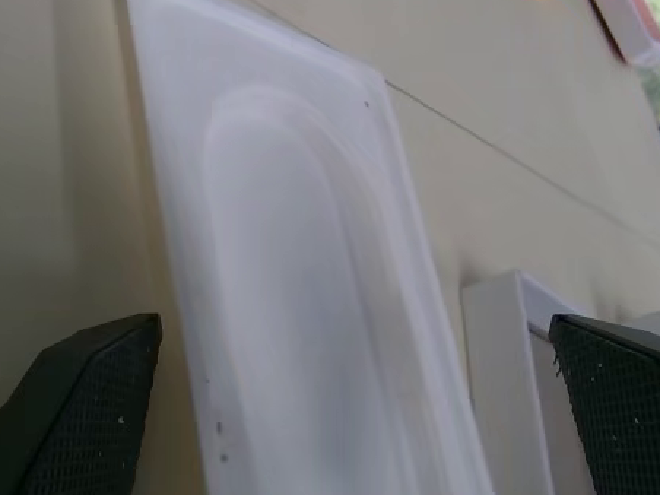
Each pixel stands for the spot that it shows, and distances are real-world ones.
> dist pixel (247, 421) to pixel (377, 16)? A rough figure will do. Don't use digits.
Sixteen centimetres.
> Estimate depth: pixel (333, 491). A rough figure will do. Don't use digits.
Eleven centimetres.
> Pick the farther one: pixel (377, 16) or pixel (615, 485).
Pixel (377, 16).
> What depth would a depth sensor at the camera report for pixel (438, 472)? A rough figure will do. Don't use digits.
Fourteen centimetres.
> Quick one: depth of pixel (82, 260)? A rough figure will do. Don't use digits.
Nine centimetres.
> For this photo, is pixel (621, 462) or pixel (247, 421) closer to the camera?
Pixel (621, 462).
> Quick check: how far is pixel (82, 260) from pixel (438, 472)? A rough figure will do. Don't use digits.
Ten centimetres.
